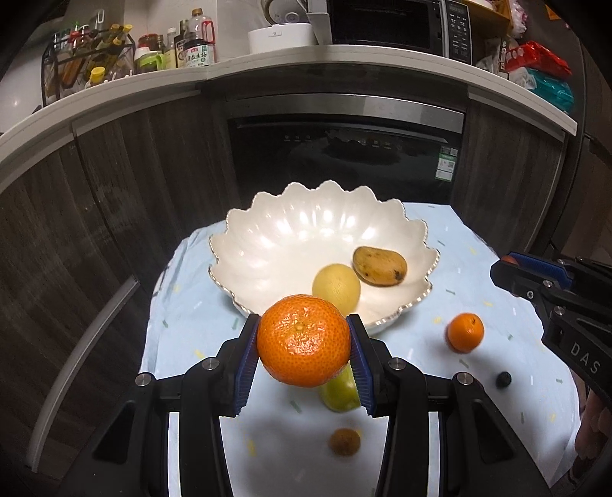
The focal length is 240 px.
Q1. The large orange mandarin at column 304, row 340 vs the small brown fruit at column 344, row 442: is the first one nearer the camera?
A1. Yes

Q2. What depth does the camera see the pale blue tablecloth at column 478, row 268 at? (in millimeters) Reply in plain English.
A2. The camera's distance to the pale blue tablecloth at column 478, row 268 comes out to 305 millimetres.

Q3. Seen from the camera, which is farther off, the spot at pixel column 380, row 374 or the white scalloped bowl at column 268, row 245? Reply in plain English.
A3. Comparing the spot at pixel column 380, row 374 with the white scalloped bowl at column 268, row 245, the object at greater depth is the white scalloped bowl at column 268, row 245.

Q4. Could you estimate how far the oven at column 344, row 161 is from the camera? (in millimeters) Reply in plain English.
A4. Relative to the camera, the oven at column 344, row 161 sits at a depth of 524 millimetres.

